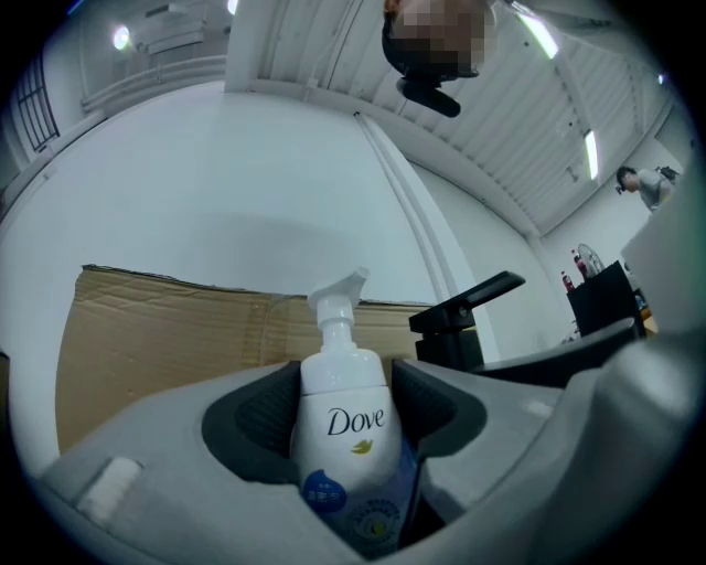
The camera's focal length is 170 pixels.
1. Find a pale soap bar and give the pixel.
I can't spot any pale soap bar.
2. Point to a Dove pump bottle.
(342, 409)
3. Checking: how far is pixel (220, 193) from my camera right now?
Approximately 24.3 cm.
